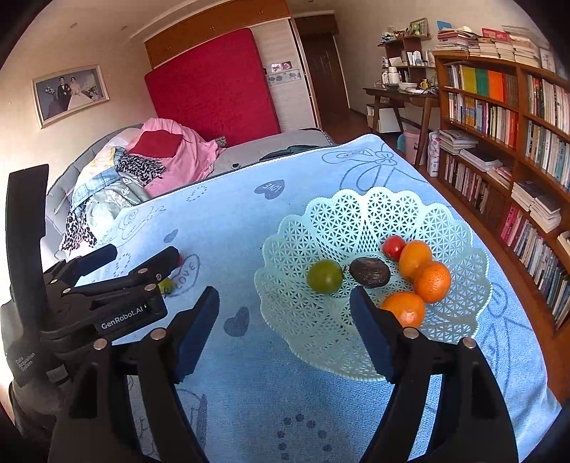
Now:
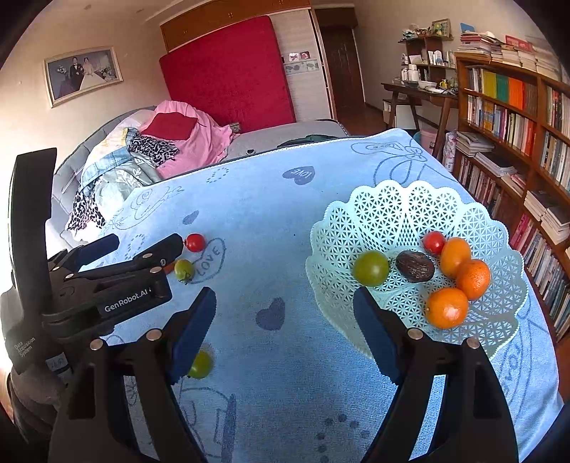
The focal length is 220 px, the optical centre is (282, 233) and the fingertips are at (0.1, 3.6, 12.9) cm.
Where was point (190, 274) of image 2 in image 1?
[169, 288]
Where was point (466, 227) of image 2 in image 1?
[429, 229]
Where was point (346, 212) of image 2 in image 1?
[302, 224]
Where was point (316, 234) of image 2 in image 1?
[269, 247]
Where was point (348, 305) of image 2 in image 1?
[300, 312]
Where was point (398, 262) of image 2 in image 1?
[350, 269]
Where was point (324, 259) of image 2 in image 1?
[277, 270]
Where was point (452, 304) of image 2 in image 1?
[405, 308]
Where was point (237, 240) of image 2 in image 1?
[210, 255]
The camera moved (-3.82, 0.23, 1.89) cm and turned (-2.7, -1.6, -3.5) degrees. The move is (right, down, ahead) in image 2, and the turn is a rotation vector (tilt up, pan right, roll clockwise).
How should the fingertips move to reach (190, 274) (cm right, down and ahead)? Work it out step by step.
Same point in image 1: (169, 288)
Lens distortion: too large to triangulate
Estimated depth ≈ 26.2 cm
Right of the camera ≈ -11.8 cm
Down from the camera ≈ 5.2 cm
From the fingertips = (right, down, depth) - fingertips = (-11.8, 5.2, 26.2) - (0.1, 3.6, 12.9) = (-11.9, 1.6, 13.3) cm
Between the fingers? no
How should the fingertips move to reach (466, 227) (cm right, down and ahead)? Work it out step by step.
Same point in image 1: (429, 229)
Lens distortion: too large to triangulate
Estimated depth ≈ 18.5 cm
Right of the camera ≈ 21.2 cm
Down from the camera ≈ -0.7 cm
From the fingertips = (right, down, depth) - fingertips = (21.2, -0.7, 18.5) - (0.1, 3.6, 12.9) = (21.1, -4.3, 5.6) cm
Between the fingers? no
